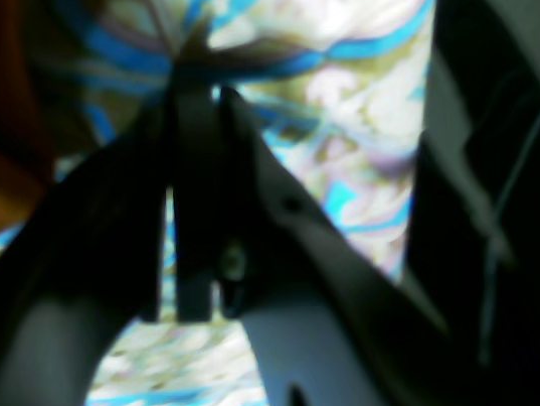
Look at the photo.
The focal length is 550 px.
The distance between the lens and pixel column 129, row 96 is 11.0 cm.
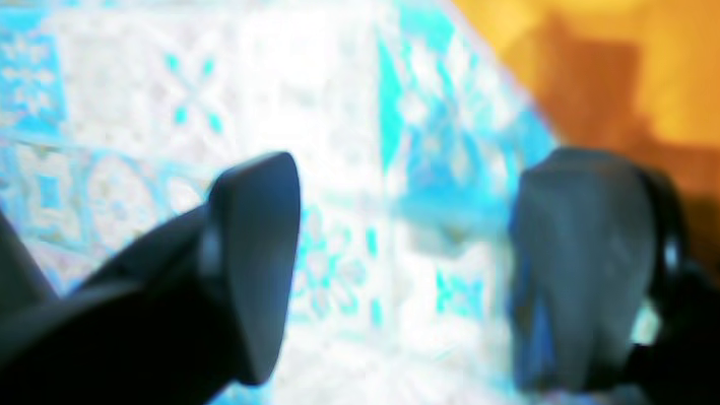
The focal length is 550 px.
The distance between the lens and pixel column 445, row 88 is 26.1 cm.
